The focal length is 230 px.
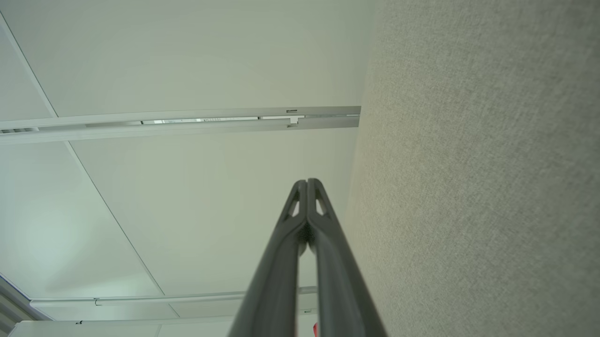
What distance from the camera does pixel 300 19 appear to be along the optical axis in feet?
2.025

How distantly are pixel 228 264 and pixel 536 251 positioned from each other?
1154mm

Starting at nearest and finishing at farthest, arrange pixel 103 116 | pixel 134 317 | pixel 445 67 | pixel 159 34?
pixel 445 67 → pixel 159 34 → pixel 103 116 → pixel 134 317

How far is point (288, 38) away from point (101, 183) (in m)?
0.804

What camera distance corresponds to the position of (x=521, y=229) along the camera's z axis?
13.0 centimetres

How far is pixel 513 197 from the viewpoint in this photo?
134 mm

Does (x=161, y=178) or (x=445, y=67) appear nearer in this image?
(x=445, y=67)

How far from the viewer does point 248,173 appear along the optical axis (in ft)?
2.773

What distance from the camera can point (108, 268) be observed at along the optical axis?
1.030 metres

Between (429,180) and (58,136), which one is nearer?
(429,180)

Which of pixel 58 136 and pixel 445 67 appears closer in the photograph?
pixel 445 67

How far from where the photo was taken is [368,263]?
0.384 m

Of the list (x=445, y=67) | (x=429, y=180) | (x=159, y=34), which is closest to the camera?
(x=445, y=67)

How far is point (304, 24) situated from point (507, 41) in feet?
1.955

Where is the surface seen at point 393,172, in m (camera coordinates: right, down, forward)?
(0.114, 0.007, 0.278)

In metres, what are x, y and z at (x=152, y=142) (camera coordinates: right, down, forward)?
(-0.475, -0.079, 0.737)

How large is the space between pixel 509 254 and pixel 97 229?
122.9cm

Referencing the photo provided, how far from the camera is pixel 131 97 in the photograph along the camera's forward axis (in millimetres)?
668

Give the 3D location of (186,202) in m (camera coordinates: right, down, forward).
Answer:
(-0.432, 0.138, 0.878)

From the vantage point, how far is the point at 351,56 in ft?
2.232

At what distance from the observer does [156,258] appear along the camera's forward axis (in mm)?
1017

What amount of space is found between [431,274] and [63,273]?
153.8cm

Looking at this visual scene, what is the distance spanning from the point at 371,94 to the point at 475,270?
27.1 centimetres
